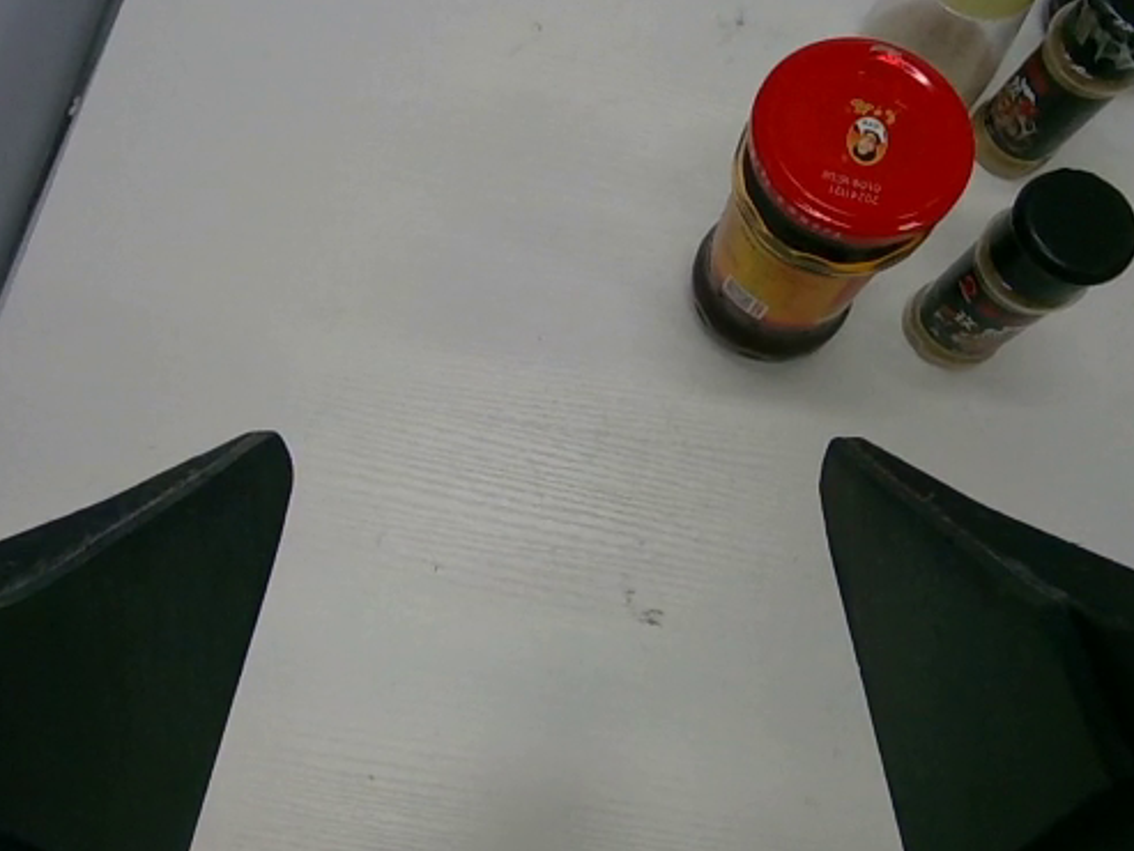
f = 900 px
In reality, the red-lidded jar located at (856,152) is 59 mm wide.
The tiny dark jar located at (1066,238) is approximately 35 mm in width.
